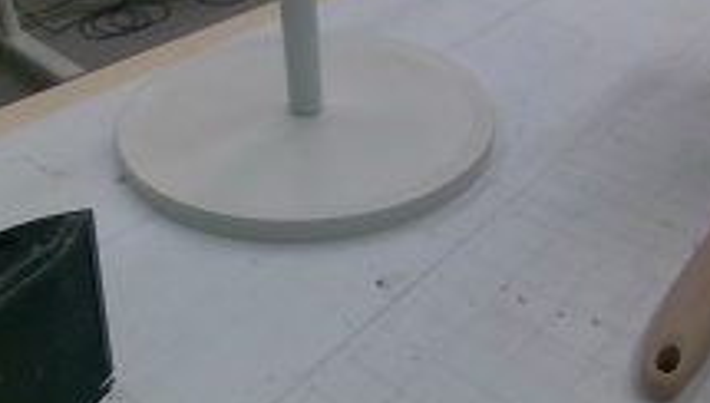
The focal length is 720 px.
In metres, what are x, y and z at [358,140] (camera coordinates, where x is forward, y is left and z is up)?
(0.383, -0.002, 0.033)

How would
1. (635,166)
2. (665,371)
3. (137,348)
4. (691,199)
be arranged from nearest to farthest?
(665,371) < (137,348) < (691,199) < (635,166)

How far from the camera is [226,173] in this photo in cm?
36.3

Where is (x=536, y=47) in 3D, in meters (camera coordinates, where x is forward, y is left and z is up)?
(0.498, -0.127, 0.107)

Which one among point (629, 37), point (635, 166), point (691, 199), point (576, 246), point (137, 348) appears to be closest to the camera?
point (137, 348)

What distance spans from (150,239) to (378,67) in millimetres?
187

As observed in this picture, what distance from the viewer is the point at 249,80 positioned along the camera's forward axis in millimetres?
442

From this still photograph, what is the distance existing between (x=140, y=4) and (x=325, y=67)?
2.069 m

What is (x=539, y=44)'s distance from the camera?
1.643ft

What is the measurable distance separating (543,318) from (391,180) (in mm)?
104

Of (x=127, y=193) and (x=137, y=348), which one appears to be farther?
(x=127, y=193)

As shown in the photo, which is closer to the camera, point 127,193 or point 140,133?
point 127,193

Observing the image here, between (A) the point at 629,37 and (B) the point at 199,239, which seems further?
(A) the point at 629,37

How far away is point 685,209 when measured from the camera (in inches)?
13.59

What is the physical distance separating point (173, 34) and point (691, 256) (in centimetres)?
200.3

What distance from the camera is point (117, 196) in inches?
14.49

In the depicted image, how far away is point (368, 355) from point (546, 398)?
6.9 cm

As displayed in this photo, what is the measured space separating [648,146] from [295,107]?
197mm

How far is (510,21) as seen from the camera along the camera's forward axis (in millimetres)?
534

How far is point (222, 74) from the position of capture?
448 mm

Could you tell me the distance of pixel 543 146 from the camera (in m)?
0.393

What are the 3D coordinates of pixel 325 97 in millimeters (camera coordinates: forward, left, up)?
(421, 17, 61)

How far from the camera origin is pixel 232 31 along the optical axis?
540 mm
